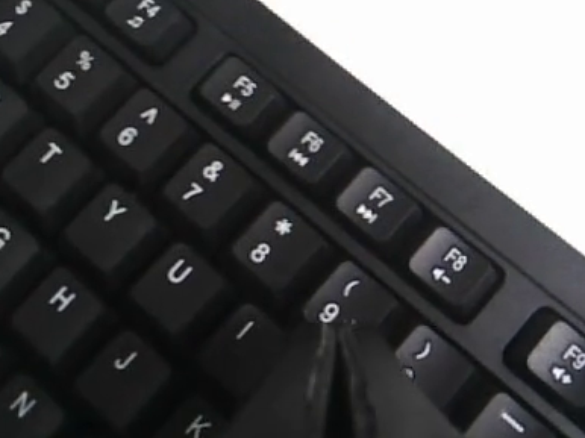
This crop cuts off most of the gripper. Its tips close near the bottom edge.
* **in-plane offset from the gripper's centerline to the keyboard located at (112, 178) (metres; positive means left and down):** [0.046, -0.024]
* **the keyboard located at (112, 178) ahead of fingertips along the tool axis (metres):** 0.048
